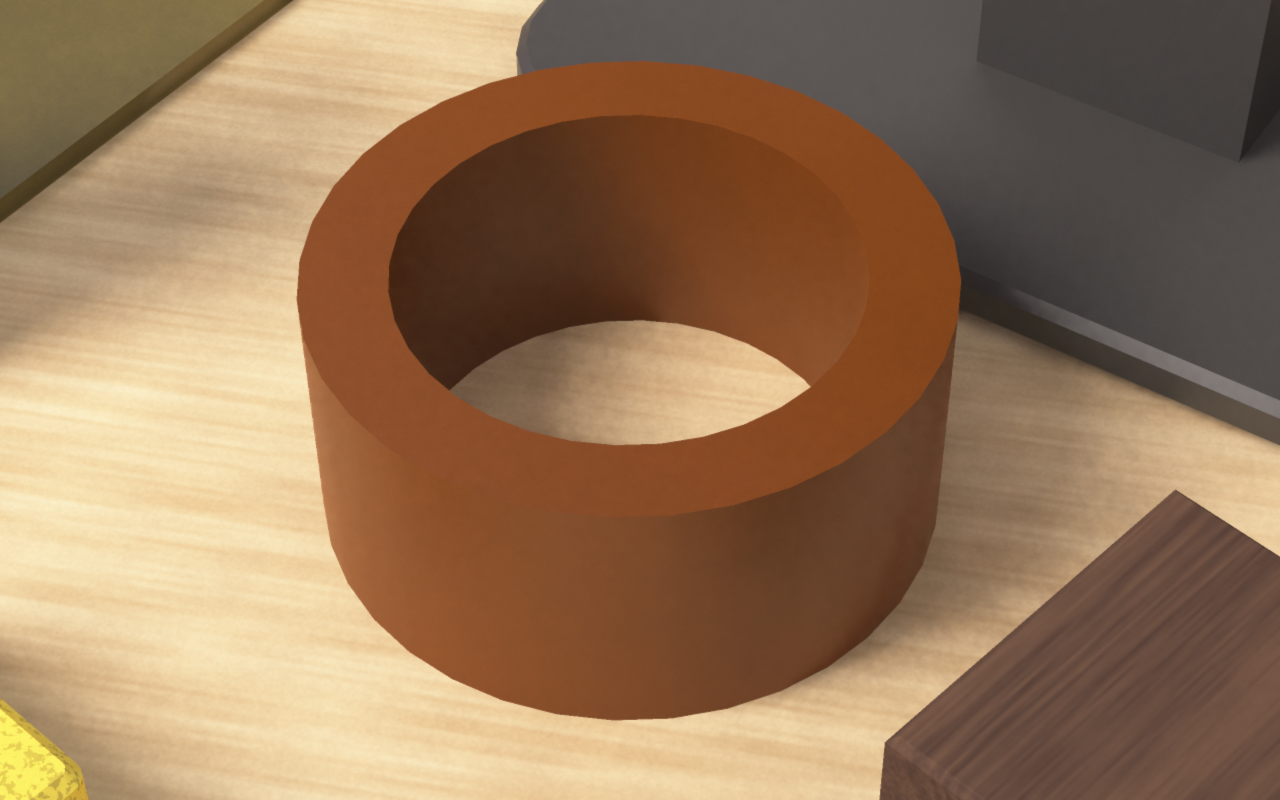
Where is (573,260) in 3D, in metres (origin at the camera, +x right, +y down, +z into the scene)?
(-0.012, -0.025, 0.480)

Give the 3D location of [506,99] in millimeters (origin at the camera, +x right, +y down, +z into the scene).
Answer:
(-23, -51, 461)

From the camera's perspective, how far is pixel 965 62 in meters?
0.527

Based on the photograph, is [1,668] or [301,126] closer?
[1,668]

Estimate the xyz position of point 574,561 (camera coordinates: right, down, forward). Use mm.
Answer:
(-10, 24, 403)

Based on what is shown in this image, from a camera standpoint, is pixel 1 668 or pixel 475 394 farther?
pixel 475 394

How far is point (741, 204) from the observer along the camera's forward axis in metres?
0.466

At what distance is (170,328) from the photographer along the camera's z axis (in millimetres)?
492

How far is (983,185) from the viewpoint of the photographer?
0.502 meters

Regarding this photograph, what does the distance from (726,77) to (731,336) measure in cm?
5.0

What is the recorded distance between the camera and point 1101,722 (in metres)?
0.352

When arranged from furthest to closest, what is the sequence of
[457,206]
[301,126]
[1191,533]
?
[301,126] > [457,206] > [1191,533]

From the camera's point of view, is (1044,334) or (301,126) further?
(301,126)

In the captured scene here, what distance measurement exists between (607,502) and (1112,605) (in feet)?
0.249

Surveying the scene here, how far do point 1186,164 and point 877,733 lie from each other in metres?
0.139

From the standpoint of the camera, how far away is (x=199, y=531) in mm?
458

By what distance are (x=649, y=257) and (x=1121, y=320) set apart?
83 millimetres

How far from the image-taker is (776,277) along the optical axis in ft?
1.548

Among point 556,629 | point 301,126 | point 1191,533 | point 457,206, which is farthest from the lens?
point 301,126

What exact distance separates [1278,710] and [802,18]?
22.2cm

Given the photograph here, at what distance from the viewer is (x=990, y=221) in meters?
0.495

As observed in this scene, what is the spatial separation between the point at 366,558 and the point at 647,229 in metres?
0.083

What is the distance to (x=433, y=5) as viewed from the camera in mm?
557
